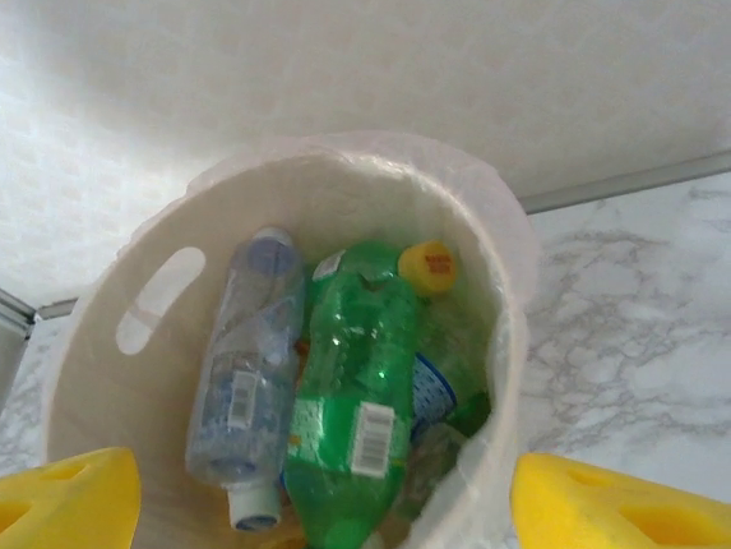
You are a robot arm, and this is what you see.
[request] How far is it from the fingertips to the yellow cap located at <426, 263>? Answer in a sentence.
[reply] That's about 7.9 in.
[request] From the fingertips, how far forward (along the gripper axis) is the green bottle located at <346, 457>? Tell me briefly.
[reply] 4.1 in from the fingertips.
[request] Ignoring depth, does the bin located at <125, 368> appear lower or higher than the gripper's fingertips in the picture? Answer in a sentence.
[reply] In the picture, the bin located at <125, 368> appears higher than the gripper's fingertips.
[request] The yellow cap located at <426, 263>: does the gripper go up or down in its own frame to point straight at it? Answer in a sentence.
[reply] For pointing at the yellow cap located at <426, 263>, the required vertical shift in the tool frame is down.
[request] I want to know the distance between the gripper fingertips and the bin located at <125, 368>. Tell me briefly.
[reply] Around 11.0 in to the bin.
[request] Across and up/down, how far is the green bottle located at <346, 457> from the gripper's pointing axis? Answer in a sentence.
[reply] The gripper should go 0.4 in to the right and 3.7 in down.
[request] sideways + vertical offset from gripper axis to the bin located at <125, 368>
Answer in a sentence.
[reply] The in-plane displacement from the gripper axis to the bin located at <125, 368> amounts to 5.4 in to the left and 4.8 in down.
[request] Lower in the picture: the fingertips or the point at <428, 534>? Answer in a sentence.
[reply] In the picture, the point at <428, 534> appears lower than the fingertips.
